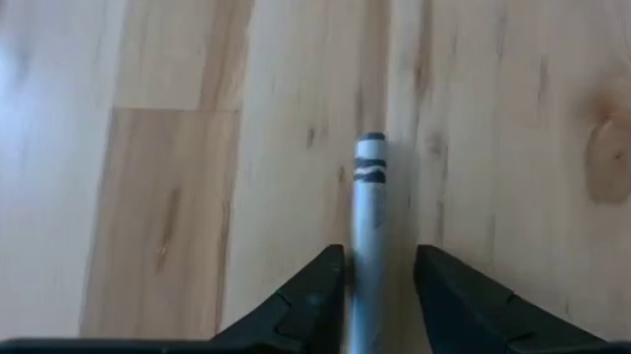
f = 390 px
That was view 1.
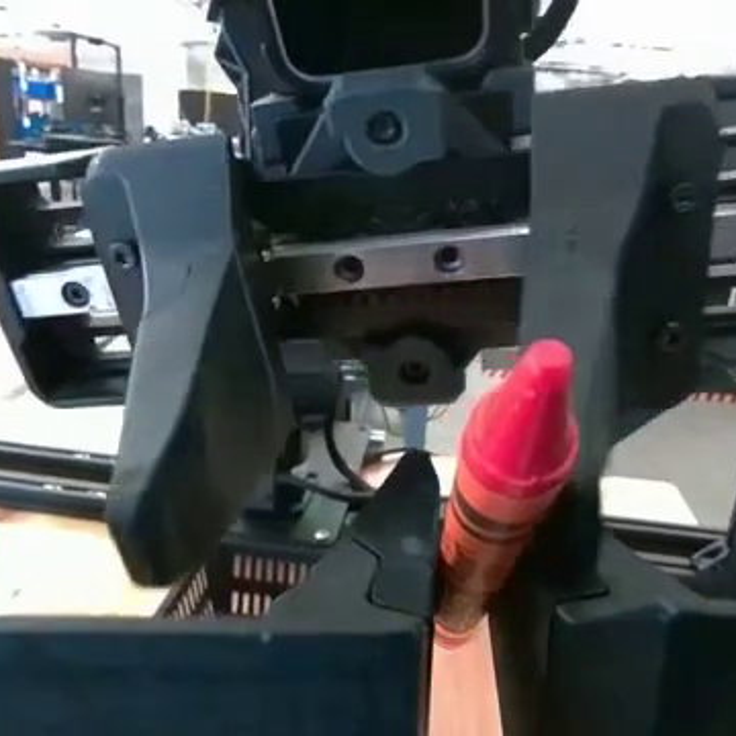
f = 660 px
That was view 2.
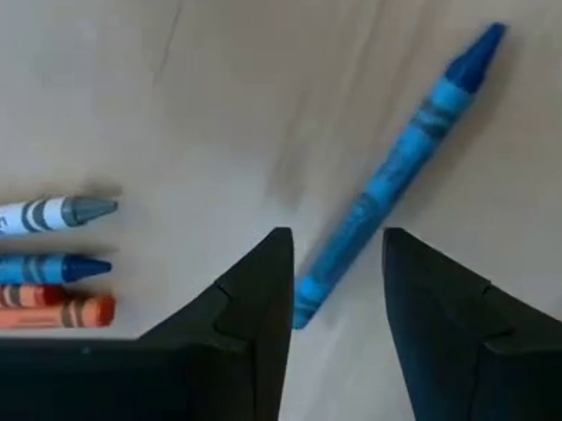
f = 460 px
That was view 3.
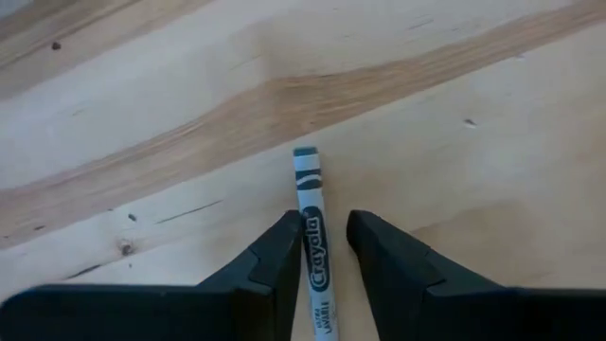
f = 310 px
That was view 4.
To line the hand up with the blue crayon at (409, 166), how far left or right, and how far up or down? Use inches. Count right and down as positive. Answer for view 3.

[0.6, -0.8]

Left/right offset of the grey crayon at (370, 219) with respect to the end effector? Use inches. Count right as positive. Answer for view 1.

-0.2

